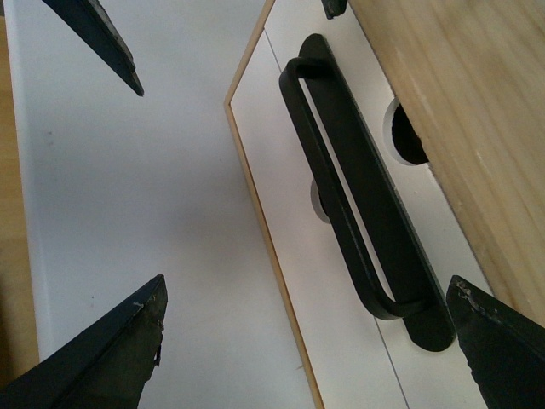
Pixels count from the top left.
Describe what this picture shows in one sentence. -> A tilted close-up shows a black handle on a black backing plate fixed to white panels, with a light wooden surface at the upper right and dark gripper parts at the edges.
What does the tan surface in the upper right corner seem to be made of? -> It seems to be made of wood, as it has a visible grain.
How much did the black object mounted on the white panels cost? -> I can't tell its price from the photo.
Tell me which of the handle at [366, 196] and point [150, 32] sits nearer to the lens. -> the handle at [366, 196]
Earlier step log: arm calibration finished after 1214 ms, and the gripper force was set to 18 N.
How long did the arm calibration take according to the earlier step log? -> The arm calibration took 1214 ms.
